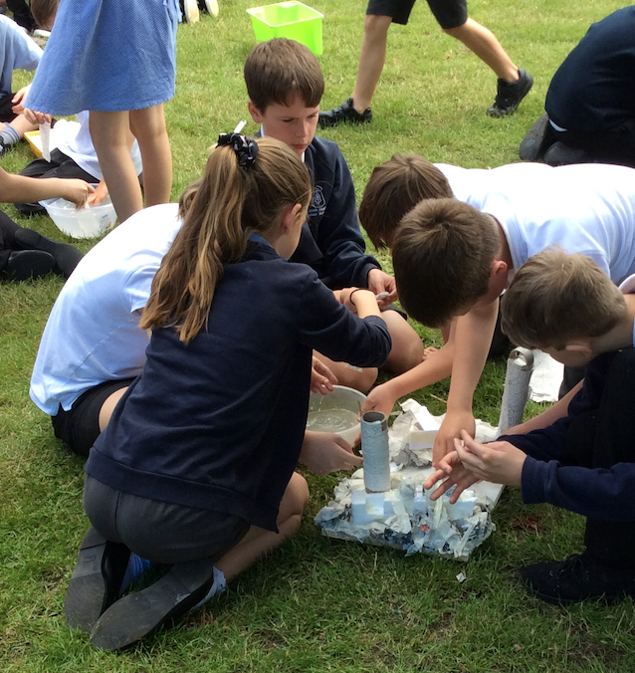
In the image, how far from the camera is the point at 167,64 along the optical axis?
3.79 metres

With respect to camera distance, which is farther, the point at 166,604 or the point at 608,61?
the point at 608,61

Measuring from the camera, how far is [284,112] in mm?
2984

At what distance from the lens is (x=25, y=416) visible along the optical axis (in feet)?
10.3

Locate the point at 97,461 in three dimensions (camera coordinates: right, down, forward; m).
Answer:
(-0.53, 0.30, 2.28)

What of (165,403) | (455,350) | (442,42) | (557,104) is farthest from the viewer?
(442,42)

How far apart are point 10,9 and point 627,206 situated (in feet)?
19.7

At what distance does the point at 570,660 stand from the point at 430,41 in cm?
530

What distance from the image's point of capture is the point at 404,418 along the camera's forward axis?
115 inches

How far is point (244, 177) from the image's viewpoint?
7.06ft

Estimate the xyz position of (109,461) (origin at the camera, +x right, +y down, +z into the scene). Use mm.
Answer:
(-490, 296, 2239)

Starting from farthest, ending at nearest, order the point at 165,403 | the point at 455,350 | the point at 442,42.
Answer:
1. the point at 442,42
2. the point at 455,350
3. the point at 165,403

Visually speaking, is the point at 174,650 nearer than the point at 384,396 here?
Yes

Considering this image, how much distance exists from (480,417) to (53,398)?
1.31m

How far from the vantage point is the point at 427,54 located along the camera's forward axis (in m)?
6.29

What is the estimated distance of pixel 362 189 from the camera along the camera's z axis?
4.48 metres

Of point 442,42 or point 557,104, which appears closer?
point 557,104

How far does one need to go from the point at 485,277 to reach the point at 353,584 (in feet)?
2.83

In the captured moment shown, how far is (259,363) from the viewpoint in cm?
216

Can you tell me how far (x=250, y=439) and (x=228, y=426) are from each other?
0.25ft

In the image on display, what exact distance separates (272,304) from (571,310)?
27.1 inches

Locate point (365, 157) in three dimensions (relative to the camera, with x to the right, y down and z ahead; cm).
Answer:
(25, -93, 481)

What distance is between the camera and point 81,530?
264 cm
